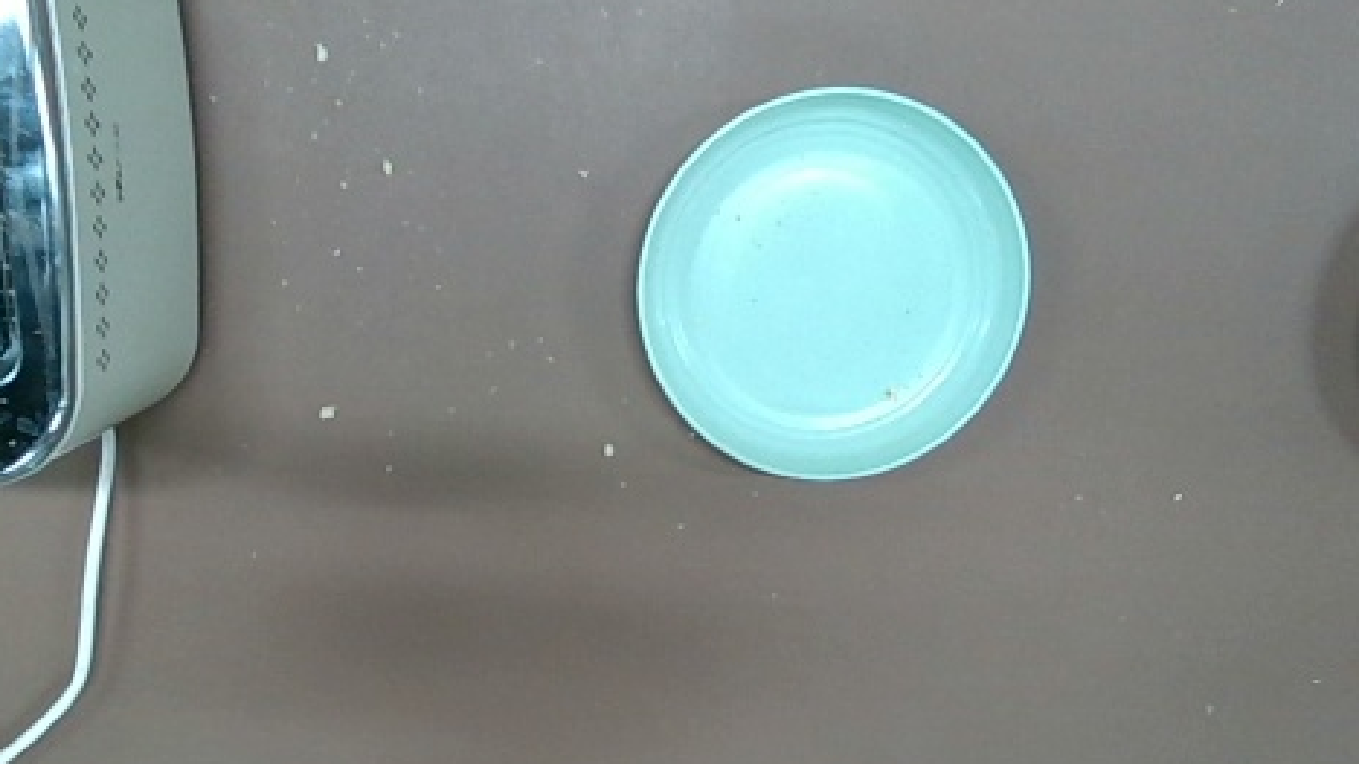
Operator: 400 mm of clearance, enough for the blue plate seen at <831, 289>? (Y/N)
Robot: Y
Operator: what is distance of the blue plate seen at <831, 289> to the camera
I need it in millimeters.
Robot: About 581 mm
